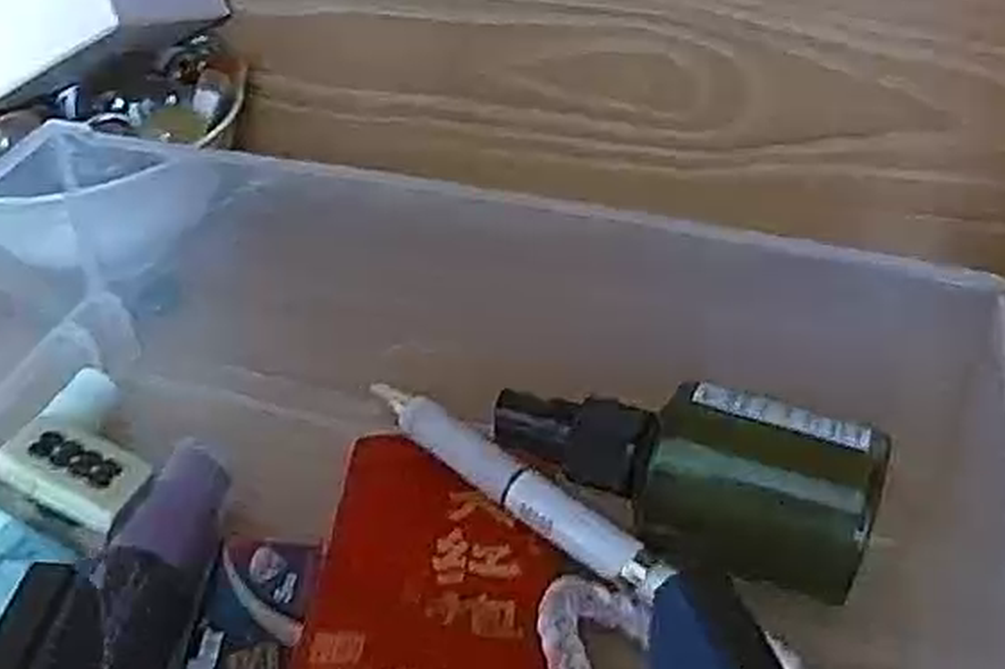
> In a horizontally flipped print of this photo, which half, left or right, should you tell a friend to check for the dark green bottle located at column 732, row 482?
left
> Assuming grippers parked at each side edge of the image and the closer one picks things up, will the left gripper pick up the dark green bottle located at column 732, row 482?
no
